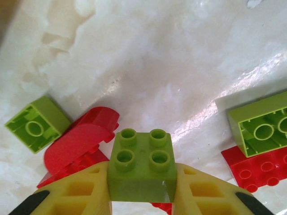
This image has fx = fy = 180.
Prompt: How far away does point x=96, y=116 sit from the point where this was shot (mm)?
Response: 129 mm

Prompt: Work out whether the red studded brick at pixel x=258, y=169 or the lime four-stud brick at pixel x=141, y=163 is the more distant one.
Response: the red studded brick

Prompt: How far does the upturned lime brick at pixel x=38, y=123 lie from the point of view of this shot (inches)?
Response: 5 in

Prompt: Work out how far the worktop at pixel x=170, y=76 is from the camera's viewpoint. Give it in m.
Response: 0.13 m

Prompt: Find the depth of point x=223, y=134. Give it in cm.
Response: 15 cm

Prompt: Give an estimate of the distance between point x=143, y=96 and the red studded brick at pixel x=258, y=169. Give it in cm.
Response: 11 cm

